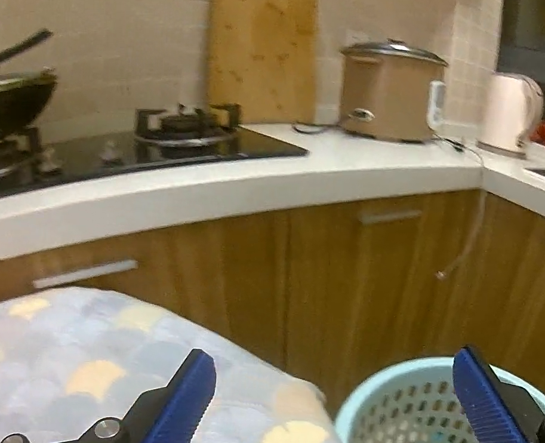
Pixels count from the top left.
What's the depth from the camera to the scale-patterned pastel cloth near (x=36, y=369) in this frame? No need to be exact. roughly 11 inches
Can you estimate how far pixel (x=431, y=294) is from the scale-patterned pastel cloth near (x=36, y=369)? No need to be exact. roughly 31 inches
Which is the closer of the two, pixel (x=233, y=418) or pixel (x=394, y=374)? pixel (x=233, y=418)
